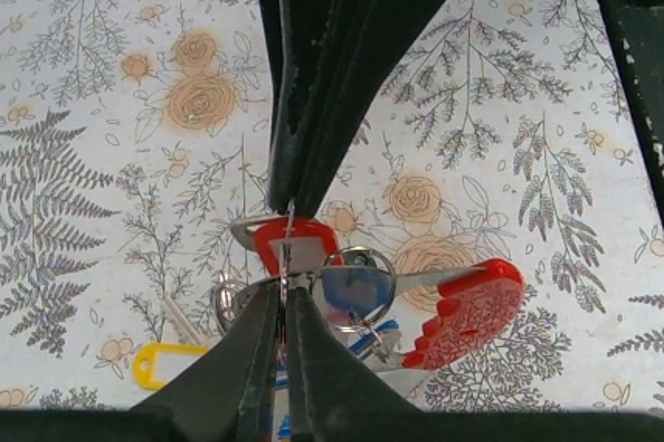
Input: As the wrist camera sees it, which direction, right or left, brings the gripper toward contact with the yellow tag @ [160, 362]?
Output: left
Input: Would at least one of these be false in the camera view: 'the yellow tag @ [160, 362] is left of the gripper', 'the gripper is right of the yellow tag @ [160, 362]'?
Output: no
